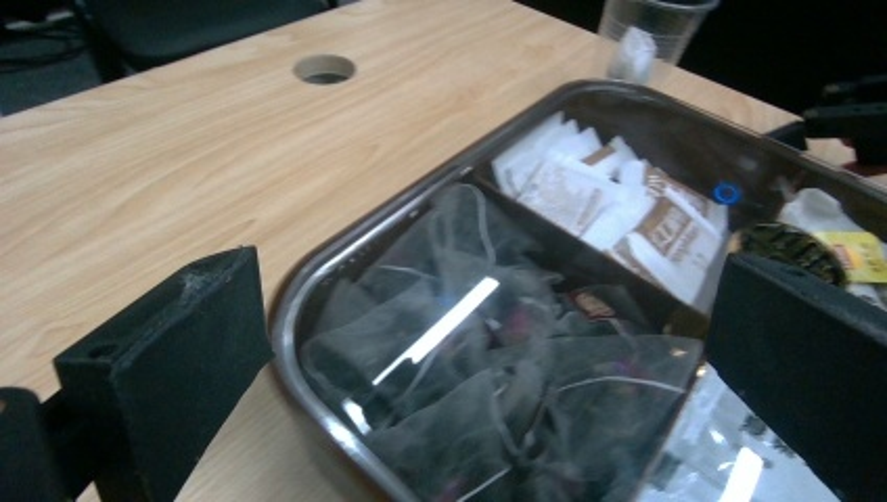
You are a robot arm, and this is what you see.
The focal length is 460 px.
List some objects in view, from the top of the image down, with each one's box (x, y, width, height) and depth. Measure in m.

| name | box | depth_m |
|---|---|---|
| black chair | [71, 0, 266, 82] | 0.712 |
| dark plastic tray | [272, 82, 615, 418] | 0.259 |
| white sugar packet | [582, 136, 56, 44] | 0.268 |
| white sugar packet | [517, 159, 106, 77] | 0.238 |
| white sugar packet | [609, 188, 115, 124] | 0.221 |
| clear plastic wrapper | [638, 366, 199, 136] | 0.150 |
| mesh tea bag | [366, 370, 144, 130] | 0.136 |

